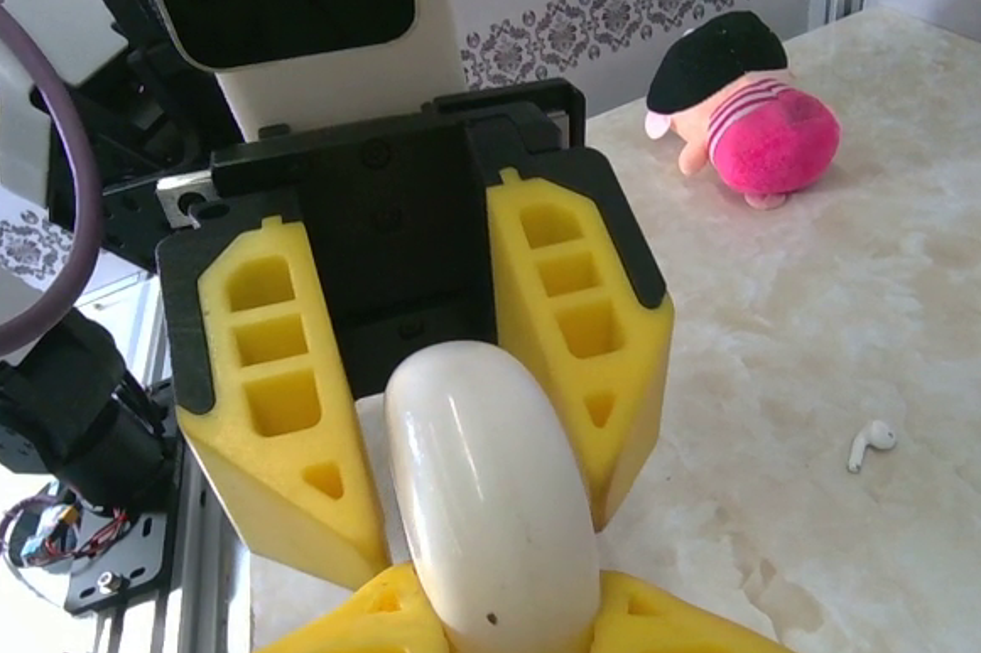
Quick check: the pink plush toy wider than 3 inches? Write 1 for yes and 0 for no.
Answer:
1
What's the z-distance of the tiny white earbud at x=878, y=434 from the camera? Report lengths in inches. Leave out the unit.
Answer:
13.9
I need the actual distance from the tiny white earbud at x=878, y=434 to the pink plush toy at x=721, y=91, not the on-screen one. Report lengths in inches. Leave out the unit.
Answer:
12.3
